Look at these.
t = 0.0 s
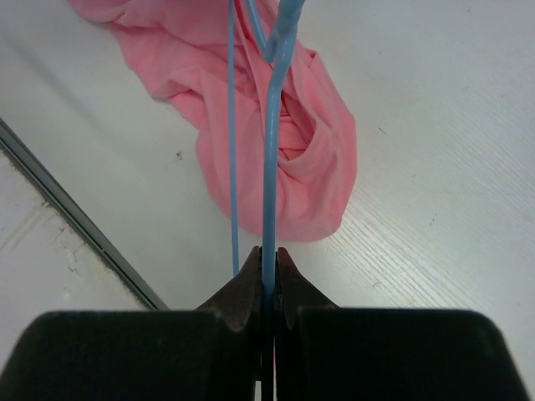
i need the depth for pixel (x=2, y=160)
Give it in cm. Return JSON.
{"estimate_cm": 36.2}
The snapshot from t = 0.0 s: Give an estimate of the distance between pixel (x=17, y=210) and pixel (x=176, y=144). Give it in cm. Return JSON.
{"estimate_cm": 18.9}
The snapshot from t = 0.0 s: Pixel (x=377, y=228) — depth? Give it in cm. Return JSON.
{"estimate_cm": 30.3}
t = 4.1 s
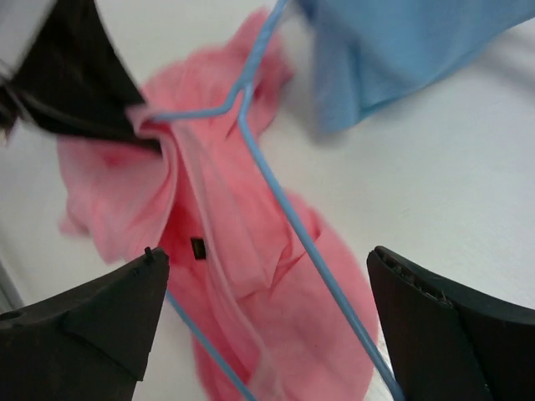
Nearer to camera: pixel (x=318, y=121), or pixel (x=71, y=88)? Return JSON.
{"estimate": "pixel (x=71, y=88)"}
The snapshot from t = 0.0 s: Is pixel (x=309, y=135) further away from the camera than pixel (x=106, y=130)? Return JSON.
{"estimate": false}
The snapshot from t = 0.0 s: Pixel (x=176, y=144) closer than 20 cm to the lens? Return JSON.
{"estimate": false}
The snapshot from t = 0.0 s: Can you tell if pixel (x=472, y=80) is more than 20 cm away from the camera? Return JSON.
{"estimate": true}
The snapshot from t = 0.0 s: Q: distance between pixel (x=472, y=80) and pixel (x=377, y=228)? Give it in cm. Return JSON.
{"estimate_cm": 16.6}
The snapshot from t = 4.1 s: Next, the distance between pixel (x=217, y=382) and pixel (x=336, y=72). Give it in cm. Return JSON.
{"estimate_cm": 26.7}
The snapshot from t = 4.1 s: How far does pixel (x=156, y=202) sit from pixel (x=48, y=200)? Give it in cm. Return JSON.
{"estimate_cm": 22.6}
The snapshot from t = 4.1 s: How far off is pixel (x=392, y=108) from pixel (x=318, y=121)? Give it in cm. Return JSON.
{"estimate_cm": 9.9}
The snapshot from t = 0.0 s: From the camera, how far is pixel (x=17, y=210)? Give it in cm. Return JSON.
{"estimate_cm": 35.2}
